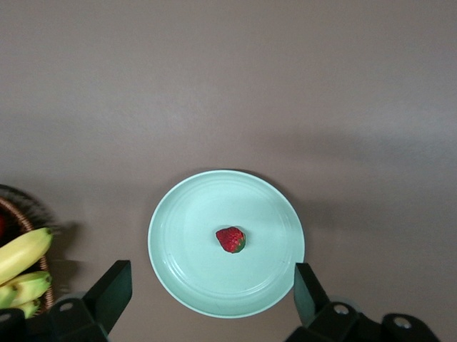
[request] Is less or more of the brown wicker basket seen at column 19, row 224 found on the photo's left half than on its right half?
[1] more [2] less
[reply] 1
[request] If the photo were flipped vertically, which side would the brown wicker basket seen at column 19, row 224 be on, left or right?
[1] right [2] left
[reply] 2
